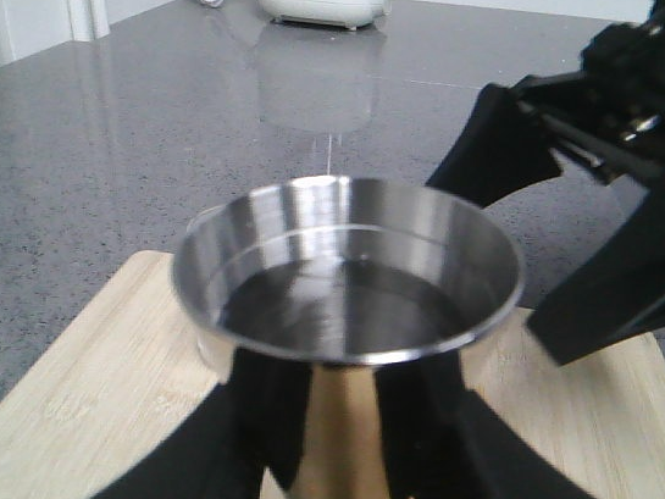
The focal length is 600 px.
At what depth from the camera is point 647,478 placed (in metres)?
0.232

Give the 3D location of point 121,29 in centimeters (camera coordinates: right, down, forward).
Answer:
(-29.9, -31.2, 85.1)

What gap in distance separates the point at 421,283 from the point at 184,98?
0.573 metres

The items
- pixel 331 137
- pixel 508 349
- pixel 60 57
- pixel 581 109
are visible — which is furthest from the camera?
pixel 60 57

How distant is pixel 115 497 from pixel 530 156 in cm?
24.5

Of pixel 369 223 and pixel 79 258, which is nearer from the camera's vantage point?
pixel 369 223

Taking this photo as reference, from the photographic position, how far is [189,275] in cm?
8.6

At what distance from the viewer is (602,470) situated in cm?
23.5

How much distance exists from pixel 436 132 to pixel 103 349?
0.408 m

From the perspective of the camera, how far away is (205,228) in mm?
92

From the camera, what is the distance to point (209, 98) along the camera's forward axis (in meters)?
0.630

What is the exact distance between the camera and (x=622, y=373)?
0.920 feet

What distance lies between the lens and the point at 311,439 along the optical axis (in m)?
0.078

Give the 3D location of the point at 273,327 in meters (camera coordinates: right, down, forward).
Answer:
(-0.010, 0.013, 0.102)

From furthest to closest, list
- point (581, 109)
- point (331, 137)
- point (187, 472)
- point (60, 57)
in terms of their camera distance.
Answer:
1. point (60, 57)
2. point (331, 137)
3. point (581, 109)
4. point (187, 472)

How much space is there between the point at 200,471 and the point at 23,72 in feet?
2.276

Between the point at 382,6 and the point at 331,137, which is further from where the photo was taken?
the point at 382,6

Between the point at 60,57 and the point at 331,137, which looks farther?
the point at 60,57

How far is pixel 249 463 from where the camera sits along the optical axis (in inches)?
4.09

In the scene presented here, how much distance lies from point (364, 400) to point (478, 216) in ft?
0.112

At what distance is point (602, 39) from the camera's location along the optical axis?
0.225 meters

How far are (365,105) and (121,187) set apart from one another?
0.296 meters

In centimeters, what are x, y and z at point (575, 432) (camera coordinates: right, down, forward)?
(9.9, 7.5, 25.0)
